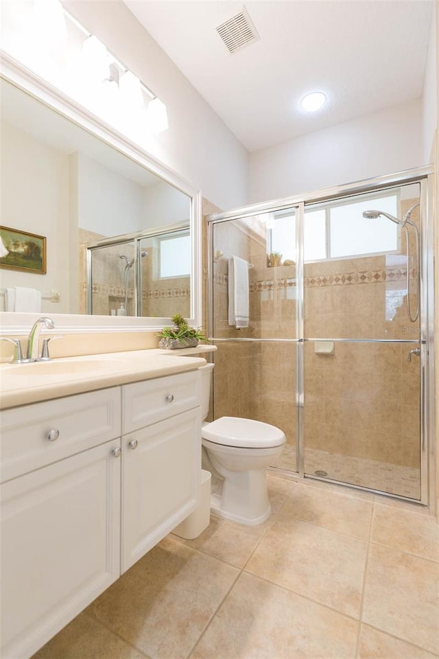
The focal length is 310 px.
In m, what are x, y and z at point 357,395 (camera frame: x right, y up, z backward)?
(0.99, -0.48, -2.26)

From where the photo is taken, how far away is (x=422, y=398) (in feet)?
5.77

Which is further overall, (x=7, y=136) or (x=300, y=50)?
(x=300, y=50)

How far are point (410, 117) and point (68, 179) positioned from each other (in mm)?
2440

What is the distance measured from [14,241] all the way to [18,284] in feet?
0.52

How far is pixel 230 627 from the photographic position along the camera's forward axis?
1.04m

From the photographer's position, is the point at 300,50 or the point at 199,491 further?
the point at 300,50

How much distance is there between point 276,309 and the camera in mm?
2275

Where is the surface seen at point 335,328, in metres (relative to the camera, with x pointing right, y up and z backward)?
(0.83, 0.01, -2.26)

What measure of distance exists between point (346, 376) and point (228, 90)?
2.19 m

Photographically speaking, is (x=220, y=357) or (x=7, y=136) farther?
(x=220, y=357)

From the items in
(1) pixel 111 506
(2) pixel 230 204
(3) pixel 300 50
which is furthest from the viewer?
(2) pixel 230 204

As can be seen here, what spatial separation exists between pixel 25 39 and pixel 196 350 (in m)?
1.47

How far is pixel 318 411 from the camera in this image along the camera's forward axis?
227 centimetres

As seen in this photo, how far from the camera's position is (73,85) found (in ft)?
4.42

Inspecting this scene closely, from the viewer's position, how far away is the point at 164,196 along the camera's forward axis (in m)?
1.90

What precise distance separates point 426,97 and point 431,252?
1.10m

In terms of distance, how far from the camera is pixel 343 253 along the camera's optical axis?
2260 millimetres

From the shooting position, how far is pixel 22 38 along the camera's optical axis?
1.17m

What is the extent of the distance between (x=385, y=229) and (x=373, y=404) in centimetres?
120

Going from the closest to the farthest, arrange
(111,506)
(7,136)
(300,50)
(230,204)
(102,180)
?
(111,506) < (7,136) < (102,180) < (300,50) < (230,204)

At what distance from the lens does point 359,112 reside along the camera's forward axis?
2418 millimetres

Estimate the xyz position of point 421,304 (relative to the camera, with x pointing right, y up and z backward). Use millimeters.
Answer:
(1149, 142, -1780)
